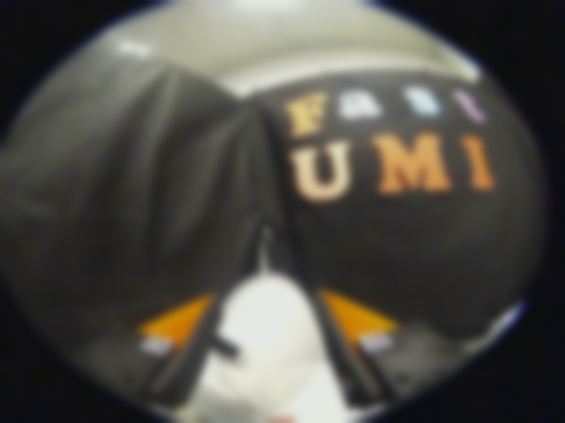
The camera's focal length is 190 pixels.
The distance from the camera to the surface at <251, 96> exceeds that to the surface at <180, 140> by 533 millimeters.
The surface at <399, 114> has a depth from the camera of 804 millimeters.
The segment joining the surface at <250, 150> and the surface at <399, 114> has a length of 1044 millimeters.
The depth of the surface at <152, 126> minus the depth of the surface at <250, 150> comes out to -648 millimeters.
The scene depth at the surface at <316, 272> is 1143 millimeters.
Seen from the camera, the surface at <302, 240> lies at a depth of 1185 millimeters.
